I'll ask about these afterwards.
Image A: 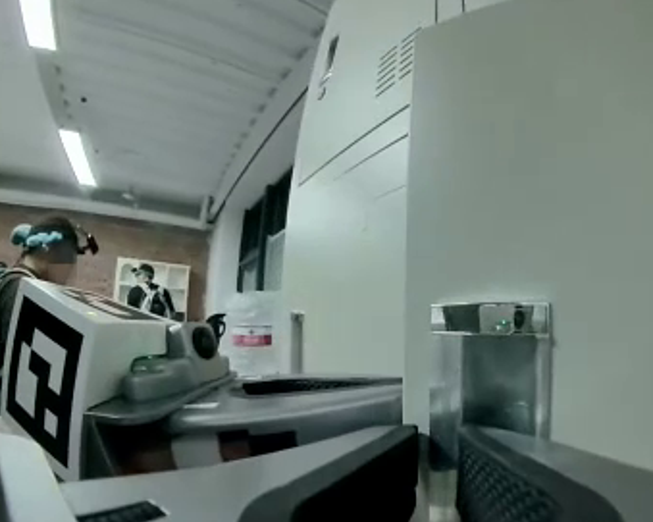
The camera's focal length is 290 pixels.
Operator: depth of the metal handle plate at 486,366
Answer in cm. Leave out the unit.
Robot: 9.0
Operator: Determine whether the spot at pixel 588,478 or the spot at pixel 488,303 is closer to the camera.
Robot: spot at pixel 588,478
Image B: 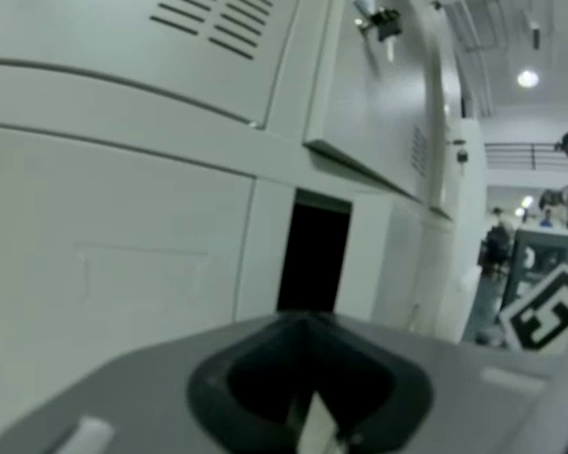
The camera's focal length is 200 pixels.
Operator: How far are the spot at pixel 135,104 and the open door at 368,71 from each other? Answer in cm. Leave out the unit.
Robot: 18.9
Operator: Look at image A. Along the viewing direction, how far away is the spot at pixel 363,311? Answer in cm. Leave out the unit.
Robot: 24.8
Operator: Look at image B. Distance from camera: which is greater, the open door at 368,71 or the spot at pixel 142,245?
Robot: open door at 368,71
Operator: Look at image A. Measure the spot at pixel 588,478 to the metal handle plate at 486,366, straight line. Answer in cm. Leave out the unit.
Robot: 5.3
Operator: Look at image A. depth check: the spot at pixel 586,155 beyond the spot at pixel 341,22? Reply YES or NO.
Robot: NO.
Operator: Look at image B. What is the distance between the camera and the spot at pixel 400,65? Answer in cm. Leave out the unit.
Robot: 18.7
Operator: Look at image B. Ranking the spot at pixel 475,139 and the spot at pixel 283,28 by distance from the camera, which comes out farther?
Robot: spot at pixel 475,139
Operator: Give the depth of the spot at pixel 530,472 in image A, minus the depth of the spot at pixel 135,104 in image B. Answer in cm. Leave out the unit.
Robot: -2.6
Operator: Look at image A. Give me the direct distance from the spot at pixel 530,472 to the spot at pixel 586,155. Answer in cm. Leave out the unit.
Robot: 11.2
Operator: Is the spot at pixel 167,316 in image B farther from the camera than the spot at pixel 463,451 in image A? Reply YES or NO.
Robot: YES.
